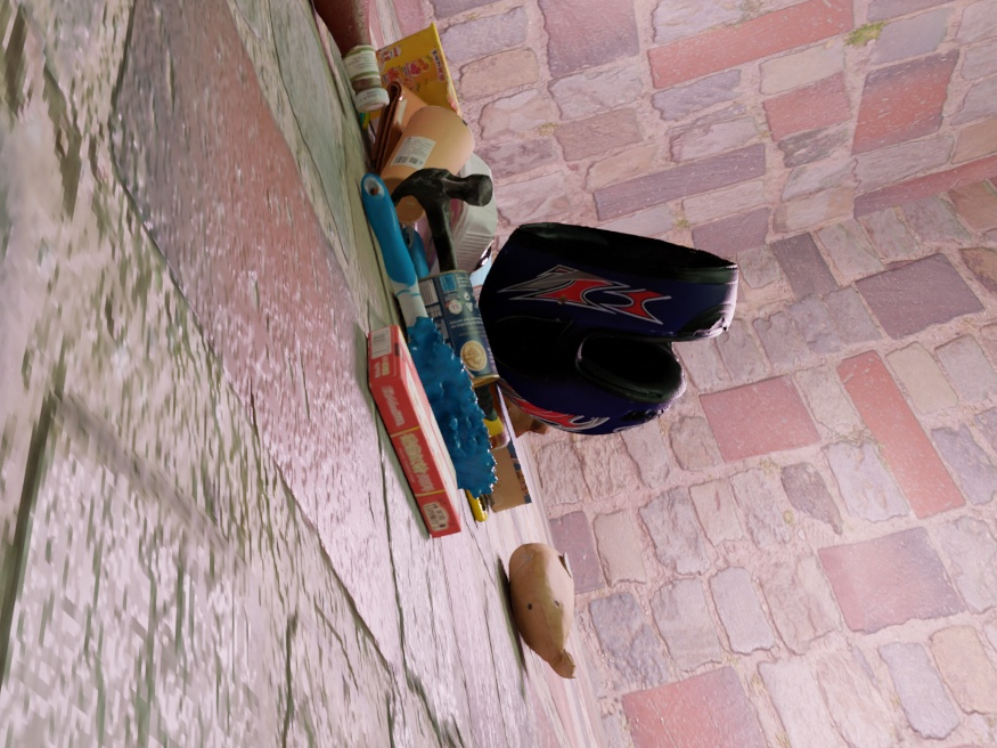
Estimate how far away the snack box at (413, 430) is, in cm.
78.7
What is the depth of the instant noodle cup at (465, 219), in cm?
126.3
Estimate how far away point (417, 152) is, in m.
1.07
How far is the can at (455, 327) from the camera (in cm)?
101.6
